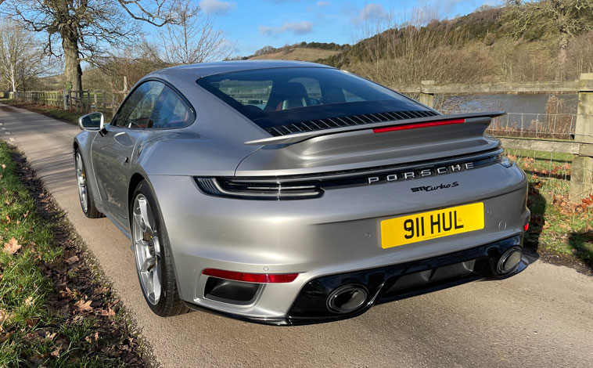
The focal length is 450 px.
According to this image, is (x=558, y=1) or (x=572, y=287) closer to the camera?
(x=572, y=287)

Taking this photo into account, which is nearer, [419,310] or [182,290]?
[182,290]

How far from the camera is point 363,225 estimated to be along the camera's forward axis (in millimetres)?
1871

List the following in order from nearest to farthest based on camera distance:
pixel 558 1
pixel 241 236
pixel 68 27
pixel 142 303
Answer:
pixel 241 236
pixel 142 303
pixel 68 27
pixel 558 1

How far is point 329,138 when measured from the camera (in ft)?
6.22

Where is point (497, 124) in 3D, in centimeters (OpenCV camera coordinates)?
(494, -147, 1112)

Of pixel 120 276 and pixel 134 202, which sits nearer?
pixel 134 202

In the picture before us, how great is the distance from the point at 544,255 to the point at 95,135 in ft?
12.6

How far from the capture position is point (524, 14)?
27.8 m

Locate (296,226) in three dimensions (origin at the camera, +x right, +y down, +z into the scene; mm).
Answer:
(2, 172, 1819)

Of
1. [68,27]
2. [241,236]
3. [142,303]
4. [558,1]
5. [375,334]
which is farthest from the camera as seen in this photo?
[558,1]

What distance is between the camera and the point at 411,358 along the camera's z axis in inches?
84.5

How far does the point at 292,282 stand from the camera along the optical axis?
73.3 inches

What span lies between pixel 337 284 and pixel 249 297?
388 millimetres

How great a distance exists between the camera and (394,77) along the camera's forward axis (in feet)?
39.3

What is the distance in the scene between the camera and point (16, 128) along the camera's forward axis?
624 inches

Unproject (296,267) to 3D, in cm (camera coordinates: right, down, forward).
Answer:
(0, 34, 185)

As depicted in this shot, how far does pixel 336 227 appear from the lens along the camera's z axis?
184 centimetres

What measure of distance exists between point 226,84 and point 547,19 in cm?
3199

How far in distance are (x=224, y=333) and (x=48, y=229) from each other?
255cm

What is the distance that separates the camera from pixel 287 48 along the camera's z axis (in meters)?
40.5

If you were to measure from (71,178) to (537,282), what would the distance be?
6.14 meters

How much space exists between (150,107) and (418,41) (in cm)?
988
